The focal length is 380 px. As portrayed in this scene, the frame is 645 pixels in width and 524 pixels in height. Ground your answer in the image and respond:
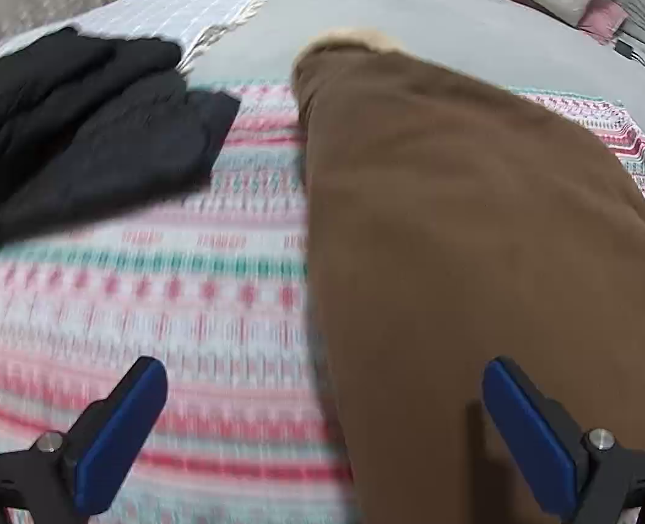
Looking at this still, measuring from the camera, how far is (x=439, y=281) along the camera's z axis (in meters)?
0.164

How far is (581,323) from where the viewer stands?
14.8cm

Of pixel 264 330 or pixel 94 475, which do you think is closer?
pixel 94 475

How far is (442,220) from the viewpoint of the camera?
0.183m

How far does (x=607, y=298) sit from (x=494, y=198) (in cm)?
8.6

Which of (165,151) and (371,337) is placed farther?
(165,151)

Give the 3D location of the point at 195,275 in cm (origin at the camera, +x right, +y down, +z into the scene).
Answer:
(-9.6, 1.0, 27.4)

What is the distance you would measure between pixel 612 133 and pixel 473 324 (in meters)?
0.575

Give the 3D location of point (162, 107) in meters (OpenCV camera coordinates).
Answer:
(-0.166, -0.160, 0.345)

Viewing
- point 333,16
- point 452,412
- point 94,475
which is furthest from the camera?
point 333,16

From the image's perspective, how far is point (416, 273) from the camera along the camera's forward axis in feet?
0.554

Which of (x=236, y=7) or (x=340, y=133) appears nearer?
(x=340, y=133)

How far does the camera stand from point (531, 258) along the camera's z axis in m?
0.170

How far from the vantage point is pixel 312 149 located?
0.243 m

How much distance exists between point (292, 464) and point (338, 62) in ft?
0.950

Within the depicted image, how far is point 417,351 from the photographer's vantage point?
15.2cm

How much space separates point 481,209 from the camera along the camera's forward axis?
188 millimetres

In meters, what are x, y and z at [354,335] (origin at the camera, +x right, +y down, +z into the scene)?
(0.014, 0.034, 0.170)

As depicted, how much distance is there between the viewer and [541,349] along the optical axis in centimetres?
14.1

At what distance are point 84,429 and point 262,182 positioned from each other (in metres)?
0.287

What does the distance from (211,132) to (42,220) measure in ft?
0.618

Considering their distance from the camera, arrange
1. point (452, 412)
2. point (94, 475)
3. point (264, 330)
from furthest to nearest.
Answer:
1. point (264, 330)
2. point (452, 412)
3. point (94, 475)

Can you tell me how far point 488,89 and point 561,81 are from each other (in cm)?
50.8
